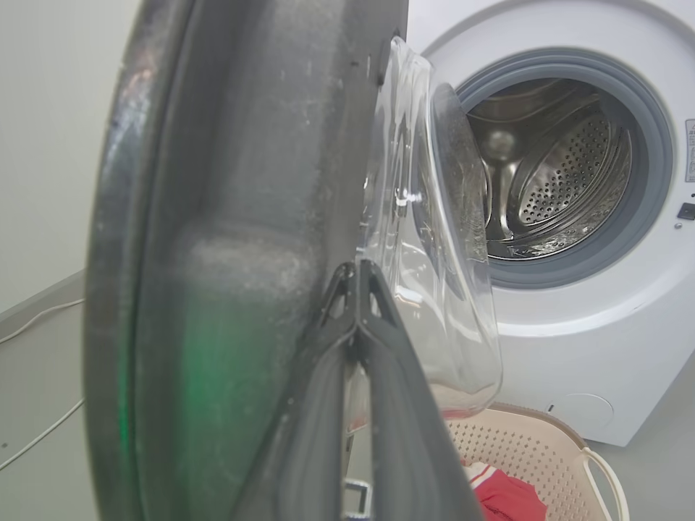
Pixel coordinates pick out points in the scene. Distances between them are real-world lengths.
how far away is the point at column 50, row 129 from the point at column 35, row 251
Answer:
I get 0.285 m.
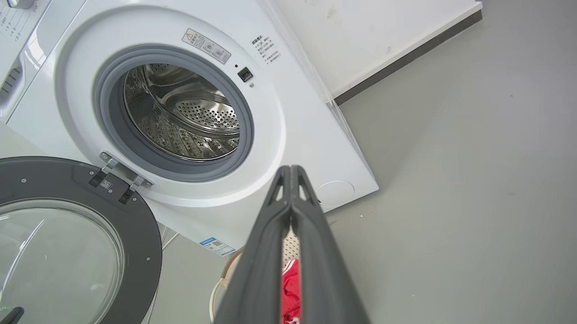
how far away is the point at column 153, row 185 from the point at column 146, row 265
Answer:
I get 0.203 m.
